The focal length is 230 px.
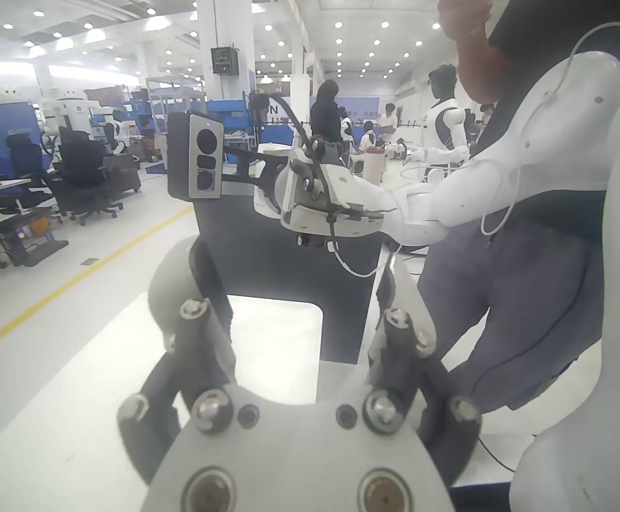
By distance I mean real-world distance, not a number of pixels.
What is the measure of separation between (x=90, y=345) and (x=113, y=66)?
7697 mm

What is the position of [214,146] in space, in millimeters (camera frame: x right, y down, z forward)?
(-69, -88, 183)

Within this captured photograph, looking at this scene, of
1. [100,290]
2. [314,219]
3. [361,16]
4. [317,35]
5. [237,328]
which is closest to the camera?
[314,219]

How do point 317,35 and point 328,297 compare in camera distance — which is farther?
point 317,35

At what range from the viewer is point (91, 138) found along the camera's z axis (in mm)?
3088

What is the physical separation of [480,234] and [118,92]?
7568mm

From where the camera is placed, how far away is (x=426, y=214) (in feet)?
1.32

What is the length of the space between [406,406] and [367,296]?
941 mm

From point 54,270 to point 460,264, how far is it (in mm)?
3064

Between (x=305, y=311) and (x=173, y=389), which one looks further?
(x=305, y=311)

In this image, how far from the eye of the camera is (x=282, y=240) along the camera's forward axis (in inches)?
35.08

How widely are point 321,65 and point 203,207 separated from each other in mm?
7783

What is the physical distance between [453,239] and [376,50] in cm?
748.3

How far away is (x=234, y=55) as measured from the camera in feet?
16.69

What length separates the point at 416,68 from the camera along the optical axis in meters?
5.53

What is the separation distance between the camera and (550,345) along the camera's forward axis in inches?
17.84

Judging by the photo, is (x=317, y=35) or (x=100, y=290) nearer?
(x=100, y=290)

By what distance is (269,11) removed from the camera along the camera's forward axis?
565.5cm

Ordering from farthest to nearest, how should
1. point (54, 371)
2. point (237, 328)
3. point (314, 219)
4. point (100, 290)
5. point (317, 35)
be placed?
point (317, 35) → point (100, 290) → point (54, 371) → point (237, 328) → point (314, 219)

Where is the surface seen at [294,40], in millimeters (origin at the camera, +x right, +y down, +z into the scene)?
(-178, -5944, 6097)

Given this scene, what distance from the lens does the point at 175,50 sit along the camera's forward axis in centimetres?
544.3

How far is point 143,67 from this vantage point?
533.0 centimetres

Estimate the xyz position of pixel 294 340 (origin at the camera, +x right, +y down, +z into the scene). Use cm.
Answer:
(-1.6, 21.6, 59.1)
